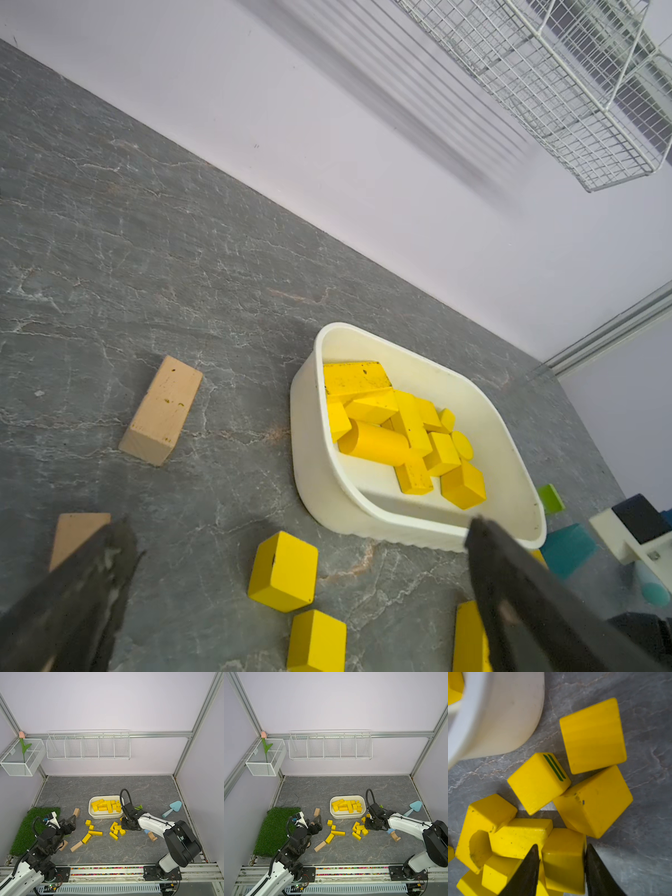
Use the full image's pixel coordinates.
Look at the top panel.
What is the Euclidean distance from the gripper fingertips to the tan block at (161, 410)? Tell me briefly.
Right now, the tan block at (161, 410) is 16.7 cm from the gripper tips.
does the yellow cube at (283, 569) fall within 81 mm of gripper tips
No
